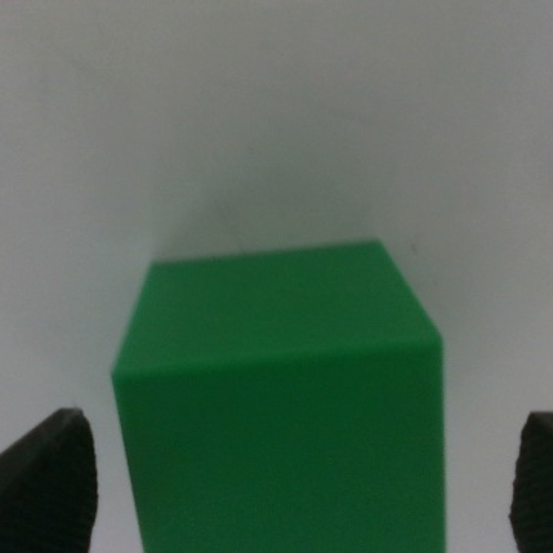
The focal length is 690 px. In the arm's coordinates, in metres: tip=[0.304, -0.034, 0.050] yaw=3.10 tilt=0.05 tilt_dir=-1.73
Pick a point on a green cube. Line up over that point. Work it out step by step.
Green cube: pixel (278, 401)
Where the gripper would land: (308, 461)
Error right in the image ≈ -0.006 m
Error up in the image ≈ 0.018 m
Image right, in the arm's axes = (cos(yaw), sin(yaw)) = (cos(3.10), sin(3.10)) = (-0.999, 0.042)
Image up, in the arm's axes = (-sin(yaw), cos(yaw)) = (-0.042, -0.999)
Move = error right × image right + error up × image up = -0.006 × (-0.999, 0.042) + 0.018 × (-0.042, -0.999) = (0.005, -0.018) m
Goal = tip + move = (0.304, -0.034) + (0.005, -0.018) = (0.309, -0.052) m
Length of the move = √(0.005² + (-0.018)²) = 0.019 m
Lined up before the move (within 0.02 m)? 0.019 < 0.02, so yes
